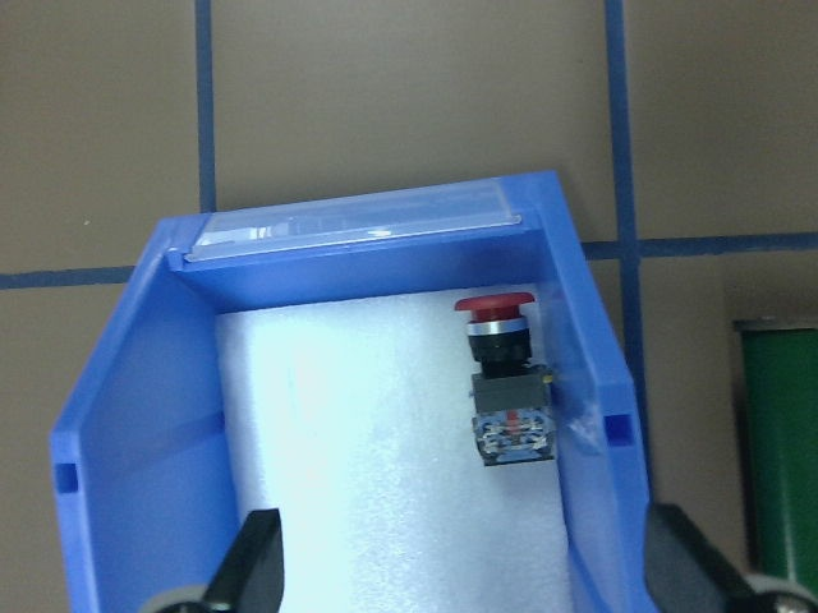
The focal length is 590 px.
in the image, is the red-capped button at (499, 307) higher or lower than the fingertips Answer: higher
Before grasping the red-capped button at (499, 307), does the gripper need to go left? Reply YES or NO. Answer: NO
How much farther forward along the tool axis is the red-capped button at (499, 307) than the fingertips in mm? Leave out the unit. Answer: 149
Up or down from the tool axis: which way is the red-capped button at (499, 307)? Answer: up
